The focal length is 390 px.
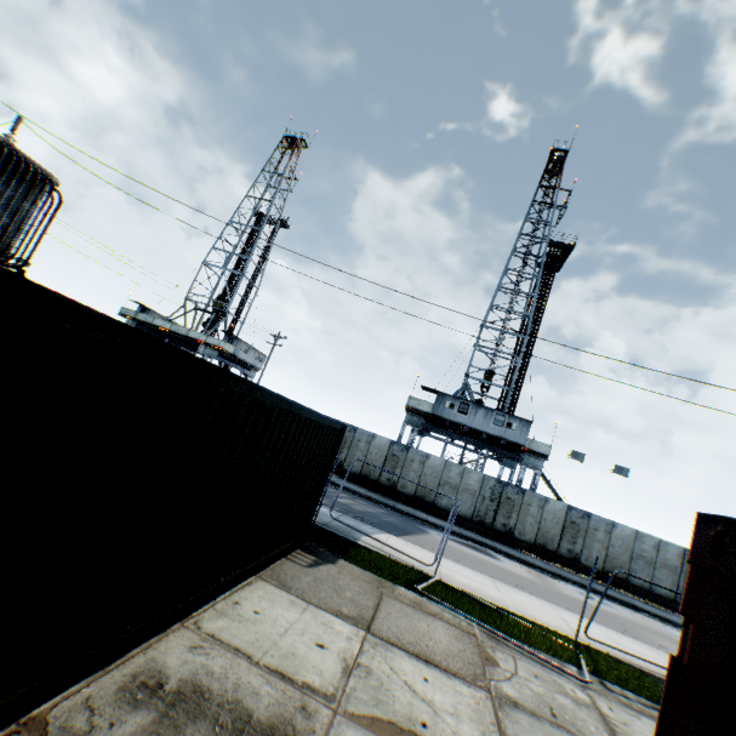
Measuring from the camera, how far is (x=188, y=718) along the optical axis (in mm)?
3467

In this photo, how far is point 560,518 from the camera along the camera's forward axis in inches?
887

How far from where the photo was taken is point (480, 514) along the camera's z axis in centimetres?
2328

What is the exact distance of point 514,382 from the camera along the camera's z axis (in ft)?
109

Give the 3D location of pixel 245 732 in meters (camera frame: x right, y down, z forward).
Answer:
(-1.12, 3.33, 3.53)

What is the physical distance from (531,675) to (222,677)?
5638 mm

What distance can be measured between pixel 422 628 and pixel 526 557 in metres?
16.6

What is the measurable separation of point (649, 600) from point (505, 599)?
52.5 ft

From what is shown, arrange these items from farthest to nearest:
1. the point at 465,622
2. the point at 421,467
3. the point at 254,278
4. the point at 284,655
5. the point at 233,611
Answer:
the point at 254,278 > the point at 421,467 > the point at 465,622 > the point at 233,611 > the point at 284,655

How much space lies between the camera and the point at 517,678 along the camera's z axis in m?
6.55

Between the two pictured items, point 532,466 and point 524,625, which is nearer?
point 524,625

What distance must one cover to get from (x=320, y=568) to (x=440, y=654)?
9.53 ft

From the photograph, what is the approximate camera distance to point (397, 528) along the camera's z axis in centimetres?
1670

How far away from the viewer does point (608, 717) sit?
637 centimetres

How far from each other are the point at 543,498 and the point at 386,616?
19.1 m

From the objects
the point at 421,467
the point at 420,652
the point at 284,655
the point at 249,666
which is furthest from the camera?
the point at 421,467

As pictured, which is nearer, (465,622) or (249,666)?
(249,666)

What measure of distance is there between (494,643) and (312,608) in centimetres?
396

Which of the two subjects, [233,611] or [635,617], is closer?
[233,611]

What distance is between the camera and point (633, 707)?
280 inches

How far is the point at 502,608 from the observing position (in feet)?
33.7

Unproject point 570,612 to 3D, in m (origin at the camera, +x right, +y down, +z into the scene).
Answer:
(6.44, 7.82, 12.33)

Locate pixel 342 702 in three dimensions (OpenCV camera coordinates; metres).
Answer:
(-0.29, 3.80, 4.40)
